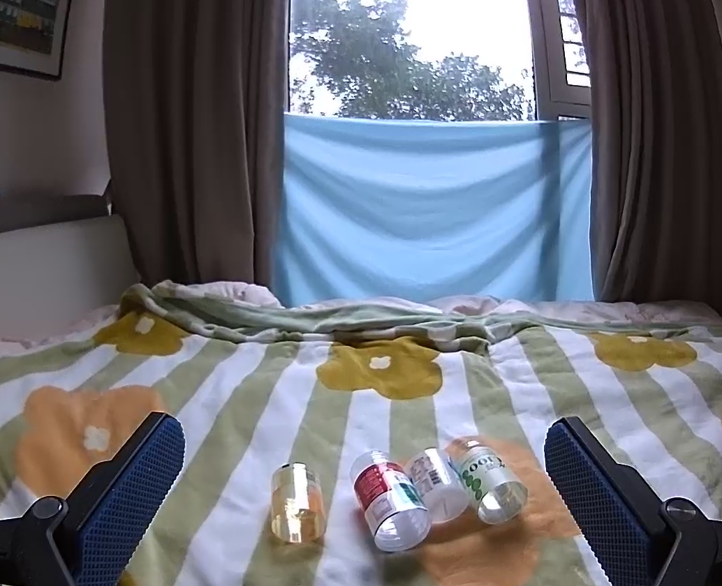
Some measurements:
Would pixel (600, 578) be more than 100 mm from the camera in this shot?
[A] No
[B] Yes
[B] Yes
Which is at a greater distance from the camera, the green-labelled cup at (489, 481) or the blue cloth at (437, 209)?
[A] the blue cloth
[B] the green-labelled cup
[A] the blue cloth
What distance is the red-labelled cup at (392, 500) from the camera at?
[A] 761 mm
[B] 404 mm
[B] 404 mm
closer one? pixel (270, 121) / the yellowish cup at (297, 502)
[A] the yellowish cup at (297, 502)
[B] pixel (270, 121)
[A] the yellowish cup at (297, 502)
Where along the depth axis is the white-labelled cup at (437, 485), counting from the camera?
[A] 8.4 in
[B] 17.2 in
[B] 17.2 in
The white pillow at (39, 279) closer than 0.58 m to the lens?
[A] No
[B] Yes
[A] No
